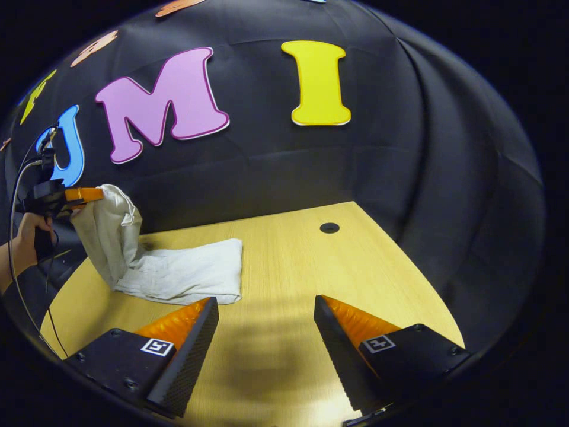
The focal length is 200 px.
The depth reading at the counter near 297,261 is 42.4 cm.
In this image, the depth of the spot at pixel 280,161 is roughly 49.9 cm.
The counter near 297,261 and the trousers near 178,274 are 27.8 cm apart.
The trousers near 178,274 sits 36.0 cm from the camera.
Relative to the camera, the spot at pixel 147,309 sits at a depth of 29.3 cm.
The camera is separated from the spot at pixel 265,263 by 42.9 cm.
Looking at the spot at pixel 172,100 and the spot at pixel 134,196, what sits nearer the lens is the spot at pixel 172,100.
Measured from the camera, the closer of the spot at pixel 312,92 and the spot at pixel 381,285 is the spot at pixel 381,285.
